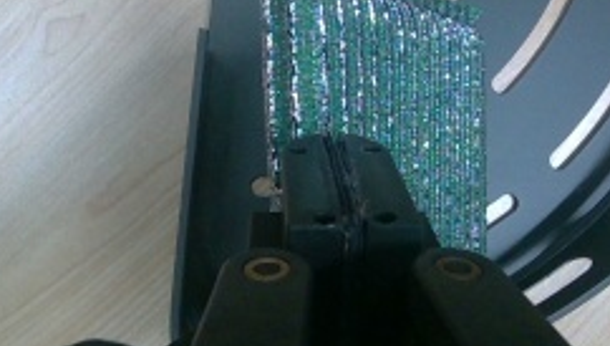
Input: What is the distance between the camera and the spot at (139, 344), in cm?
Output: 21.1 cm
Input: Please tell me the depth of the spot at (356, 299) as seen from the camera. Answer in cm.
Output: 8.4 cm
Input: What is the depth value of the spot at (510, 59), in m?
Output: 0.226 m
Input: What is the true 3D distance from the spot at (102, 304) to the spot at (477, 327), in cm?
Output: 17.8 cm
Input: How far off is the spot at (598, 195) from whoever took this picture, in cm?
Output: 23.1 cm
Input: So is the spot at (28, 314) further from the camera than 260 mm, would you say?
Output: No
